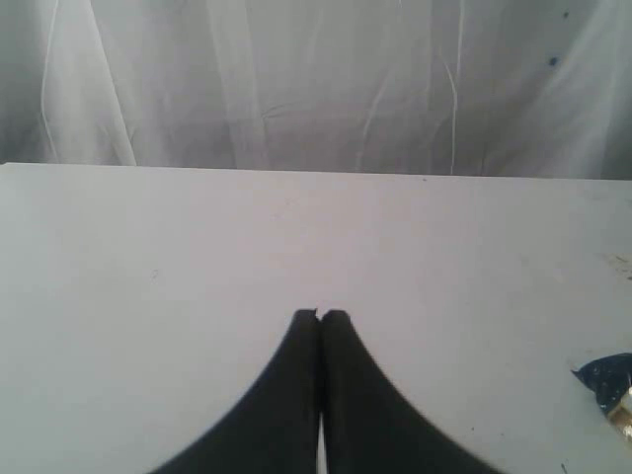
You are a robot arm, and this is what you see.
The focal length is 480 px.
1. I need the depth offset of point x=203, y=277 relative to point x=572, y=346, please.
10.0 centimetres.
2. How far from the camera would you say point x=586, y=183 is?
67.8 centimetres.
3. Which lies at a shorter distance from the camera: point x=125, y=386 or point x=494, y=194?
Point x=125, y=386.
4. Which is nearer in depth, point x=65, y=192 or point x=150, y=298?
Point x=150, y=298.
5. Calculate the distance from point x=65, y=192 to point x=203, y=277.
33.6 centimetres.
6. how far is it point x=586, y=183 to point x=125, y=386
62.7 centimetres.
